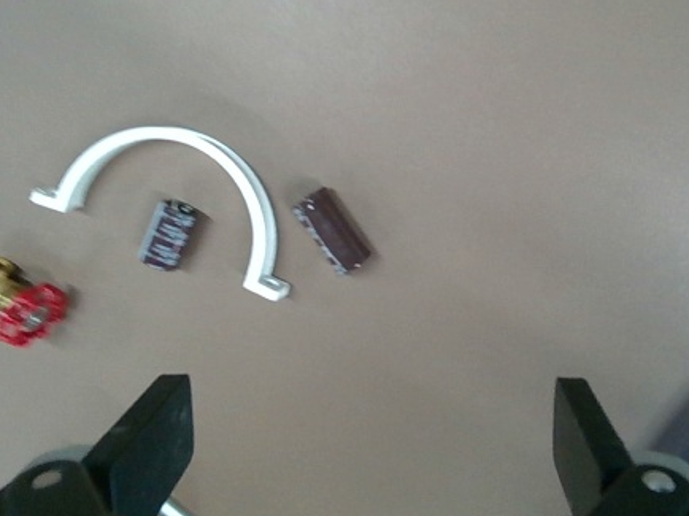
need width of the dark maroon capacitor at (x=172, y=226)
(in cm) about 2.9 centimetres
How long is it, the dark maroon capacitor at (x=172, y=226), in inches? about 2.0 inches
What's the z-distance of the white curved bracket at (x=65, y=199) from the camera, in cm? about 45.3 centimetres
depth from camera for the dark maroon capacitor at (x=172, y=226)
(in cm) about 44.6 centimetres
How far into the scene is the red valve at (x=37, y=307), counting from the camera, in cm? about 45.7 centimetres
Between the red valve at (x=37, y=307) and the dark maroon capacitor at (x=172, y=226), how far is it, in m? about 0.124 metres
